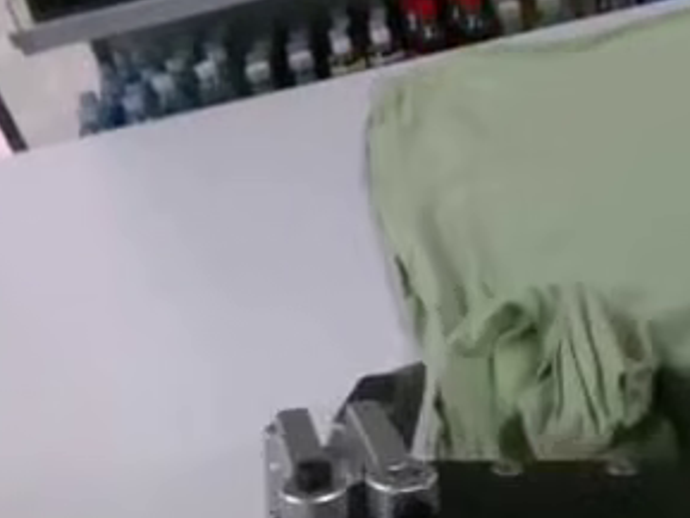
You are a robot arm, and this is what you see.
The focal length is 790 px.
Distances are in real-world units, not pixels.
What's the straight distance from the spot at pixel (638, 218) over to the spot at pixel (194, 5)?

around 110.6 centimeters

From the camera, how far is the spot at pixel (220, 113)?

around 52.7 centimeters

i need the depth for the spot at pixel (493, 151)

around 38.1 centimeters

